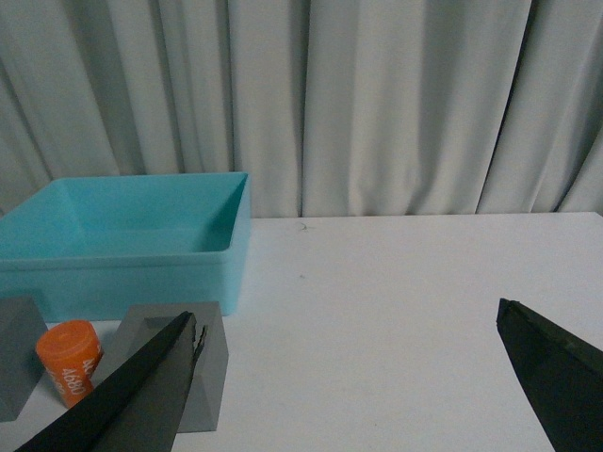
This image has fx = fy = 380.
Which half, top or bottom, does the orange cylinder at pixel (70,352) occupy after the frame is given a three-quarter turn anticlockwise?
Top
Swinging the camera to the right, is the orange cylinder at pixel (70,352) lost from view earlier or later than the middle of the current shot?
Earlier
